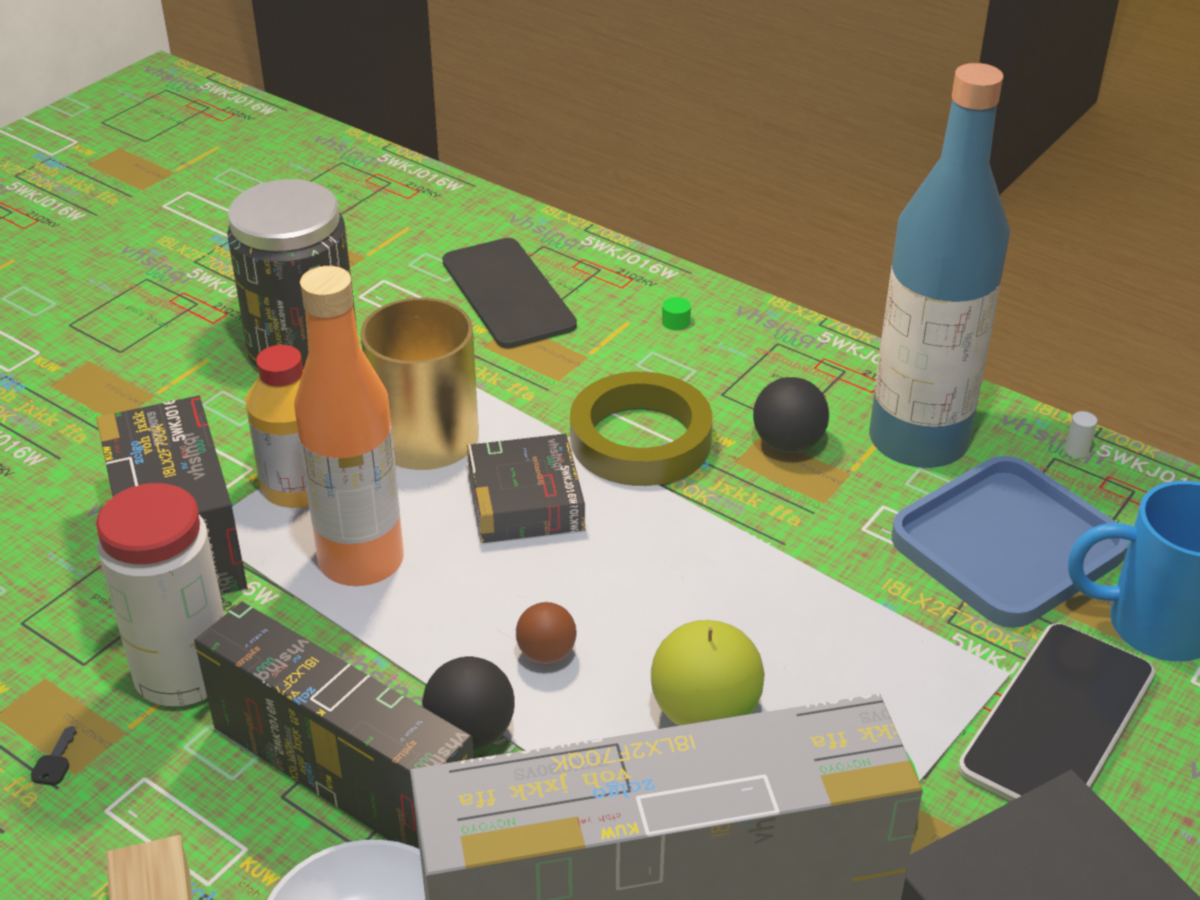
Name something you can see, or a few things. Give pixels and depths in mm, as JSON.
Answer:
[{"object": "bottle", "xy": [277, 427], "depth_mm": 1130}]

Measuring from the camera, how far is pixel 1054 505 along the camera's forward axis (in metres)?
1.181

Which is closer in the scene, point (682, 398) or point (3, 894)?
point (3, 894)

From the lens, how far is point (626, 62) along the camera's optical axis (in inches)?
141.06

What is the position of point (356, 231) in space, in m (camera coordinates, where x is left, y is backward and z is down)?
(0.217, -1.461, -0.195)

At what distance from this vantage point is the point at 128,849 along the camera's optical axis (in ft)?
2.995

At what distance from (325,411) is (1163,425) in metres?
1.934

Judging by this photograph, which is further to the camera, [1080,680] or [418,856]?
[1080,680]

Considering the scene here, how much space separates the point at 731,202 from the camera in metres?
3.144

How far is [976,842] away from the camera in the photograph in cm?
89.3

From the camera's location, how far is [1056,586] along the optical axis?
1.102 m

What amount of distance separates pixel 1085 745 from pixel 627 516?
35.1 centimetres

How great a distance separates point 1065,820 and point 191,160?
1033 millimetres

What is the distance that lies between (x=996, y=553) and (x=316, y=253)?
54.1 cm

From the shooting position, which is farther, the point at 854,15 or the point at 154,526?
the point at 854,15

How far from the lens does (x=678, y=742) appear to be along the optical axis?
2.169 ft

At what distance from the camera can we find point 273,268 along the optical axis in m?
1.222

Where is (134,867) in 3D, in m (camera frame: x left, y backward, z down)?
(0.257, -0.904, 0.230)
